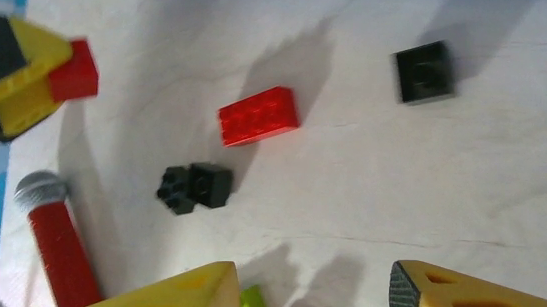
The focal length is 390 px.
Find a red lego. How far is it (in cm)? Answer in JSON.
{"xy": [257, 115], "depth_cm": 29.9}
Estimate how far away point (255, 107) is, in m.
0.30
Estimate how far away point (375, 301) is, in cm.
26.6
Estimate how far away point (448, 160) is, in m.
0.24
